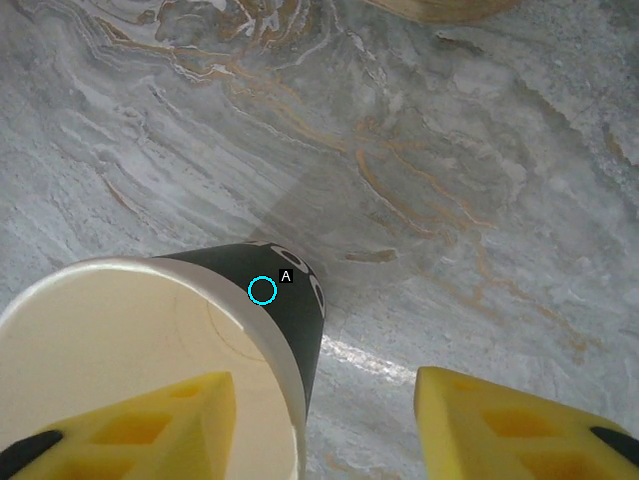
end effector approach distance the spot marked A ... 2.6 centimetres.
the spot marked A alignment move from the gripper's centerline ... Left 1.8 centimetres and up 1.1 centimetres.
